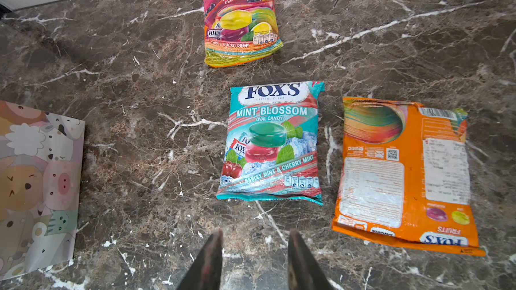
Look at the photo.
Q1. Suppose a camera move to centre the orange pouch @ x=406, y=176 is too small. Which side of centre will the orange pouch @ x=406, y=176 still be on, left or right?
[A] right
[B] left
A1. A

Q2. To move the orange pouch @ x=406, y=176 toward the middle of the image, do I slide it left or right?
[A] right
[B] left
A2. B

